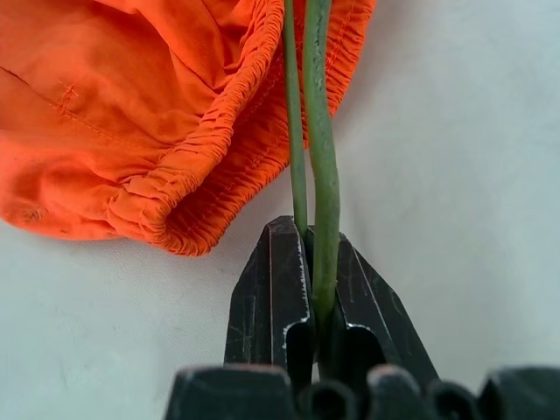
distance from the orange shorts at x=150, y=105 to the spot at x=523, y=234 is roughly 130 mm
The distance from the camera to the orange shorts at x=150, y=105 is 110 mm.
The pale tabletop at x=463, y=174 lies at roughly 118 mm from the camera.
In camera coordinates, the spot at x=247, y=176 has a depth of 103 mm.
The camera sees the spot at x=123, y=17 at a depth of 115 mm.
